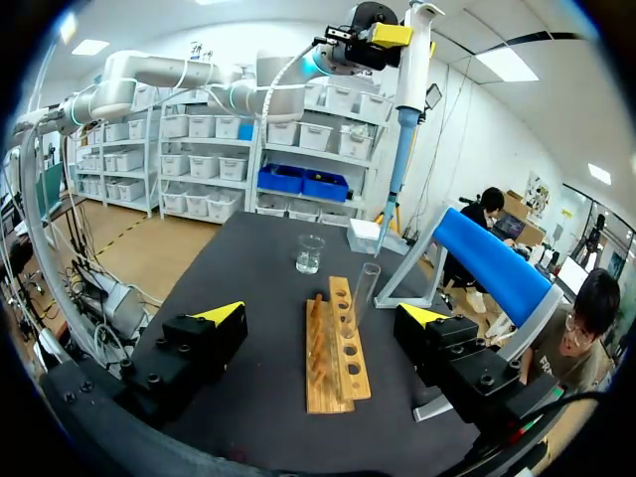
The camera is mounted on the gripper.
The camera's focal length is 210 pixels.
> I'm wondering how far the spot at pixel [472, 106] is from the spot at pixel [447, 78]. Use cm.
Best guess: 55.7 cm.
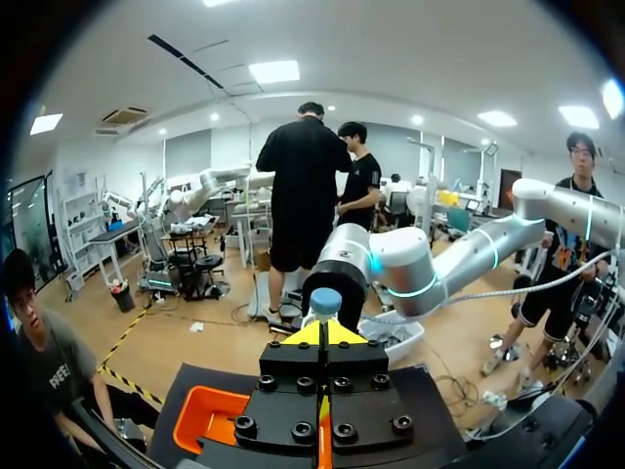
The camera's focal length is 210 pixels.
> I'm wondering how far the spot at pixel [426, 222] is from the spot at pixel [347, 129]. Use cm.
Best guess: 121.2 cm.
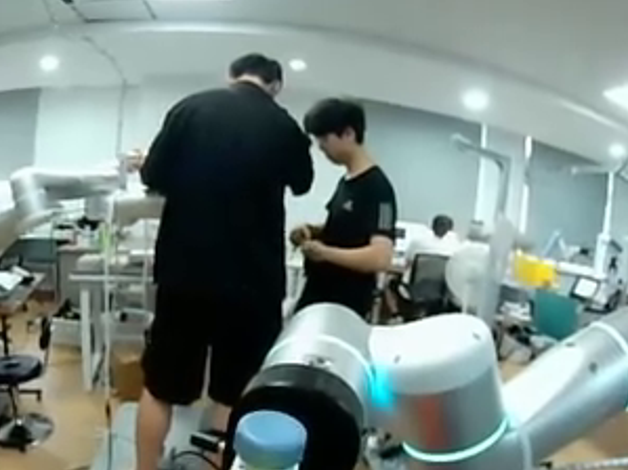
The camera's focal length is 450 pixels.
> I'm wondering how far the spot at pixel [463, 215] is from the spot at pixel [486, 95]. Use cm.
Best guess: 168.6 cm.
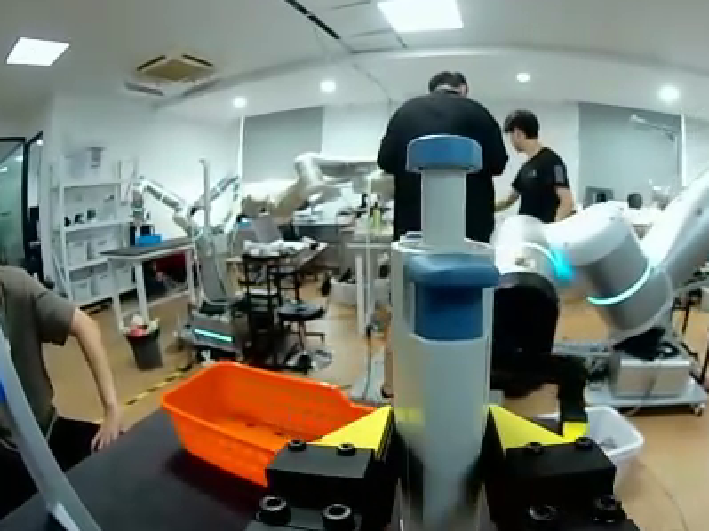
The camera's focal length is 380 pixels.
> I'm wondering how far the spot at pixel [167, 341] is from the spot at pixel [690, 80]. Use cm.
Best guess: 554.7 cm.
